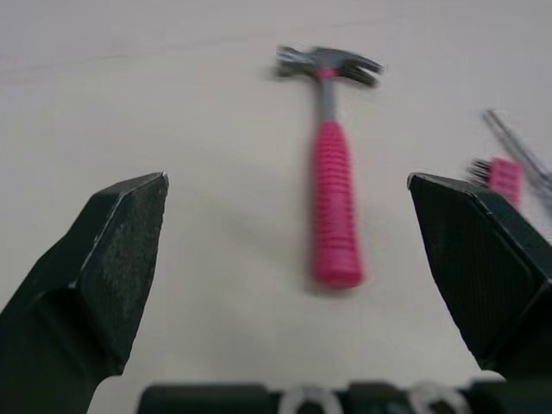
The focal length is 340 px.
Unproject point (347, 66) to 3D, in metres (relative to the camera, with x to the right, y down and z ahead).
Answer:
(0.057, -0.113, 0.271)

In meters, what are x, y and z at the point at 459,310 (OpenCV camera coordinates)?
(0.040, 0.023, 0.073)

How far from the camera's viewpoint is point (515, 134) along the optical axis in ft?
0.755

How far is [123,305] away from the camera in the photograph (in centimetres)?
6.8

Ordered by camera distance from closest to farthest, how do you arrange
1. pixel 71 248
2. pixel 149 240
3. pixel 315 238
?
pixel 71 248 < pixel 149 240 < pixel 315 238

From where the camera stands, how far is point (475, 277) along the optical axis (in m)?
0.068

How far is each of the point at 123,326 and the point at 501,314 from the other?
0.073m

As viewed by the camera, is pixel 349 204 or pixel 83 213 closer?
pixel 83 213

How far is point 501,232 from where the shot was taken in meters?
0.062

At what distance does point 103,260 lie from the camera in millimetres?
61

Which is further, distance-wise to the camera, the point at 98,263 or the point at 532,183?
the point at 532,183

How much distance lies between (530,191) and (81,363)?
232 millimetres

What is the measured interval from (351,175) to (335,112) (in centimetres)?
6.1

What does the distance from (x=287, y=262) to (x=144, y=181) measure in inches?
3.80

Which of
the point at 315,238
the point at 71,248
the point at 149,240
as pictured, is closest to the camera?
the point at 71,248

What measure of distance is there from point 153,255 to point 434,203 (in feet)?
0.237

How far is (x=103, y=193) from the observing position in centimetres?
7.1

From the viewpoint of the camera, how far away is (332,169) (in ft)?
0.634

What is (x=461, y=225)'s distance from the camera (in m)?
0.073

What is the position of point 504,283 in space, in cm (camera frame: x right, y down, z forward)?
(4.2, 1.4, 6.1)

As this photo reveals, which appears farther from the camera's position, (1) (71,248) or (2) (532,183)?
(2) (532,183)

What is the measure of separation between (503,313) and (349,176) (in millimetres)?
137

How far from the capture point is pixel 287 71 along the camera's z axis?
27.8 cm
